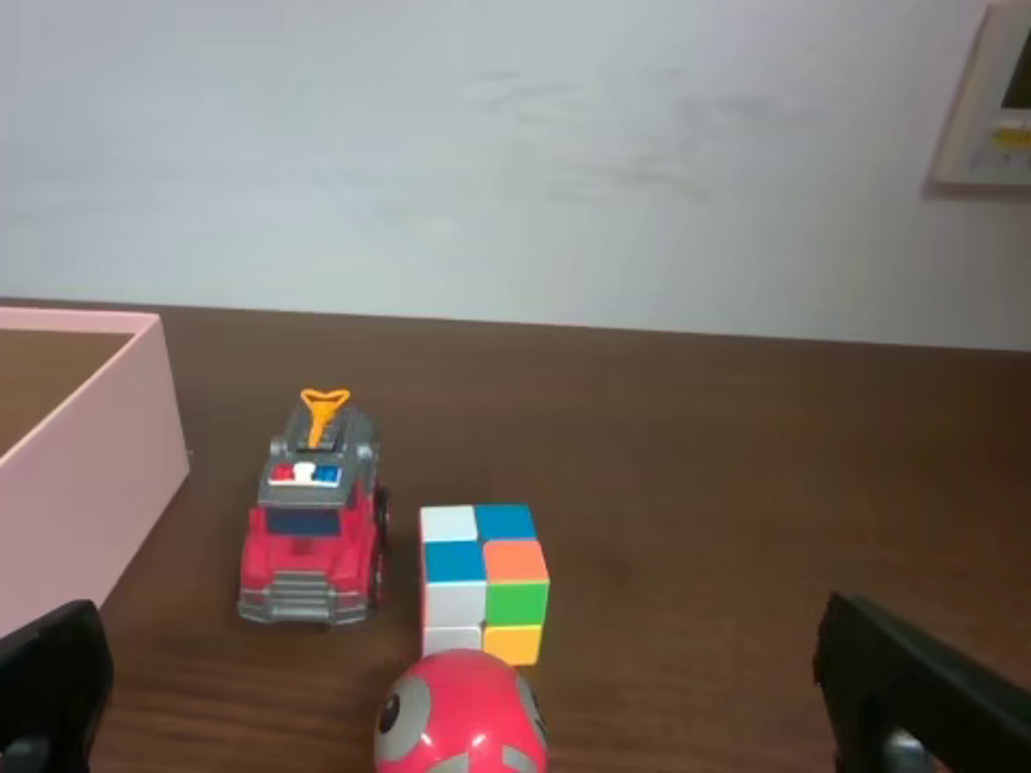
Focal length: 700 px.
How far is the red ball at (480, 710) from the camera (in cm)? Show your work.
Real size ~ 5.1 cm
Edges: (383, 710), (538, 710)
Size in pixels = 538 - 383 = 155 px
Depth = focal length * real size / size in pixels = 700 * 5.1 / 155 = 23.0 cm
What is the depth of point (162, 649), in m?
0.305
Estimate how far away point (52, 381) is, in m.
0.391
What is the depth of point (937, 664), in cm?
7.2
